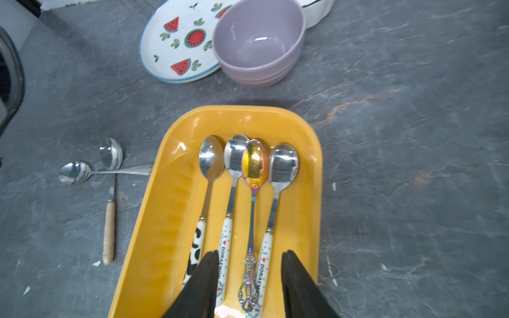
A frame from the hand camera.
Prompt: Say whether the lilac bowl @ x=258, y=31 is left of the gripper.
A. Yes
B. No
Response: B

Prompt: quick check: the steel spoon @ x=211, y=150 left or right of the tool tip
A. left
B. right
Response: A

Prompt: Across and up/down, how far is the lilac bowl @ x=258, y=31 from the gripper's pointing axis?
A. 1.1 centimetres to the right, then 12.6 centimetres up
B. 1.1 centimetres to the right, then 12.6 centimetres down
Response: A

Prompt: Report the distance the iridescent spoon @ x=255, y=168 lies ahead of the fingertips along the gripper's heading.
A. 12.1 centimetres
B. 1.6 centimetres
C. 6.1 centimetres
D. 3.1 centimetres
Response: A

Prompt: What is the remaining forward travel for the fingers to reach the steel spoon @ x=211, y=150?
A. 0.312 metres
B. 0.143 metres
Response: B

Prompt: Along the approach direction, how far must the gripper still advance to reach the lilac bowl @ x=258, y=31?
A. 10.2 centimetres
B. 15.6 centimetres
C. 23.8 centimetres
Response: C

